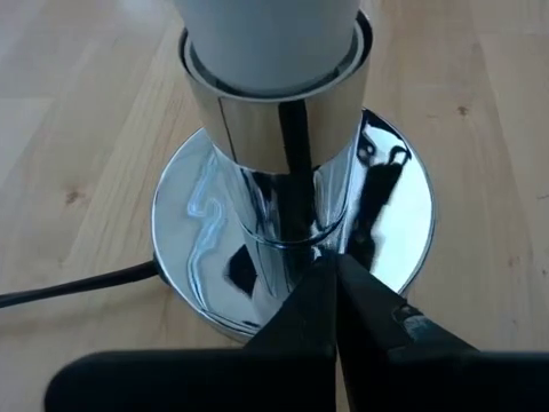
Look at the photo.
Depth-wise, the spot at pixel (7, 50) exceeds the spot at pixel (263, 222) by 116 mm.
Seen from the camera, the spot at pixel (273, 102) lies at a depth of 65 mm.
The spot at pixel (119, 180) lies at roughly 162 mm from the camera.
